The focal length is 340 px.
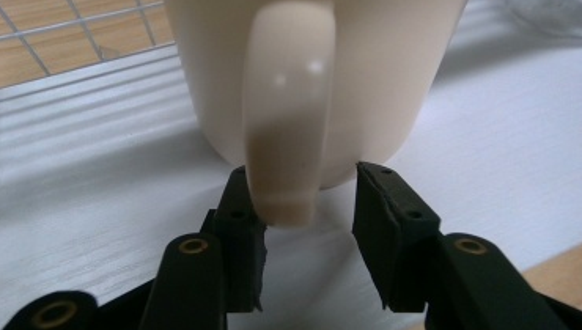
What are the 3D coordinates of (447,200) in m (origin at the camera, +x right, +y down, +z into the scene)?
(0.056, 0.013, 0.123)

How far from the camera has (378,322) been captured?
102 mm

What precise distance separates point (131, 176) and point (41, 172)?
0.117 feet

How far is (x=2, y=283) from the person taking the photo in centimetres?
10.4

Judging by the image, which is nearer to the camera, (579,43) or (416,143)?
(416,143)

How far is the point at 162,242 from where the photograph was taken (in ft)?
0.37

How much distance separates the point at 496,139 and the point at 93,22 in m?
0.22

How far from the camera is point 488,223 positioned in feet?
0.39

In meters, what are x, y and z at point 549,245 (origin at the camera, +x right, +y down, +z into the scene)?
(0.086, 0.027, 0.116)

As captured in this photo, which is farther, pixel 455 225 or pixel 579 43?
pixel 579 43

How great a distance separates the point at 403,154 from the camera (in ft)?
0.44

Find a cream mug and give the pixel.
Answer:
[313,60]

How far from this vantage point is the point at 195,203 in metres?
0.12

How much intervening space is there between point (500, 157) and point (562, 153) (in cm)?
2.4

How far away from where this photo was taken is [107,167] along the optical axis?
0.13 metres

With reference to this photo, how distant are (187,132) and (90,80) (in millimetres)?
57

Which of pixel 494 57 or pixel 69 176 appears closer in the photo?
pixel 69 176

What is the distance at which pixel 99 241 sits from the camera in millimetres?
112
